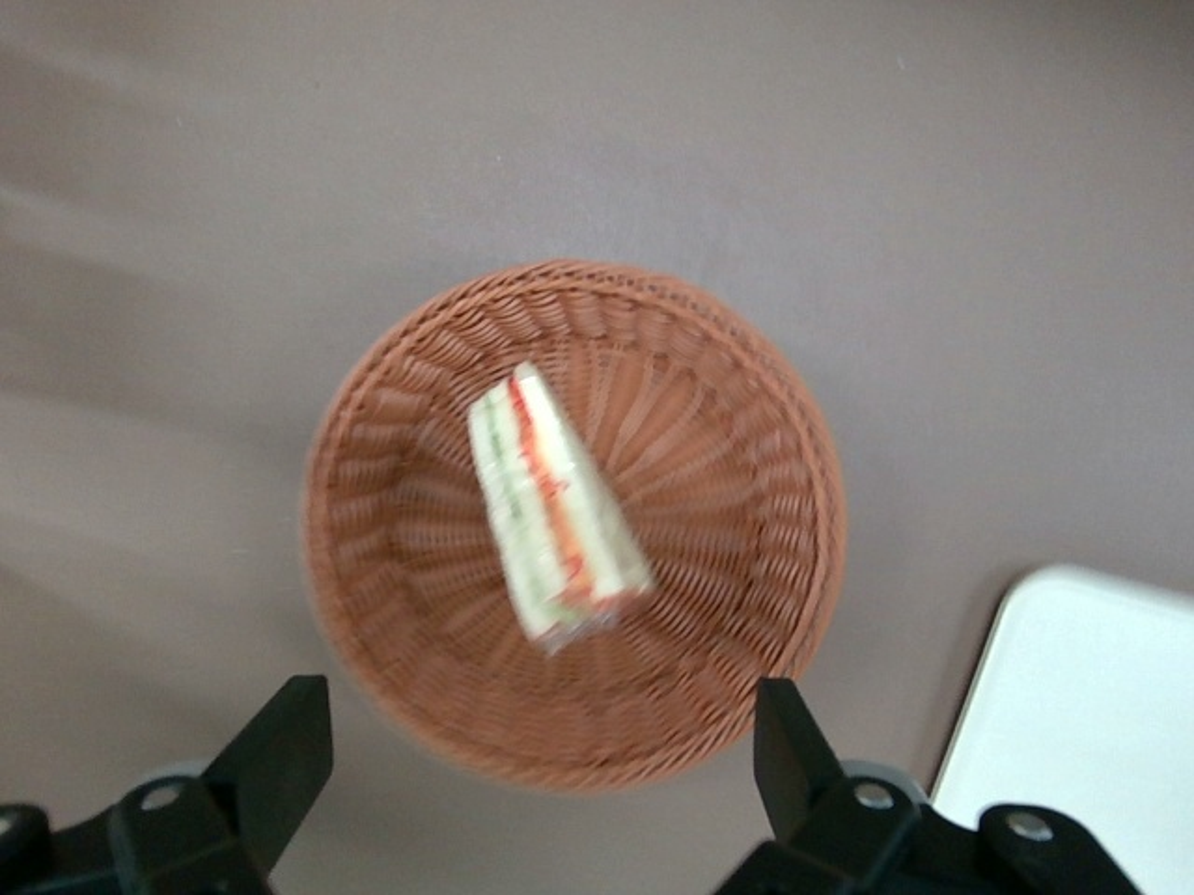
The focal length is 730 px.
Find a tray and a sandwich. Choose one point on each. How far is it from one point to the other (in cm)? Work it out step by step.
Tray: pixel (1101, 729), depth: about 46.0 cm
Sandwich: pixel (551, 513), depth: about 34.0 cm
Gap across the image: about 37.4 cm
Depth gap = 46.0 - 34.0 = 12.0 cm
Total distance = sqrt(gap across the image^2 + depth gap^2) = sqrt(37.4^2 + 12.0^2) = 39.3 cm
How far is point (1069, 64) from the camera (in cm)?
40.8
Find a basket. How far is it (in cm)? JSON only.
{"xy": [747, 429], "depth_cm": 41.5}
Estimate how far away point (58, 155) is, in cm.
41.8
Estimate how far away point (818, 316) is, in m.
0.428
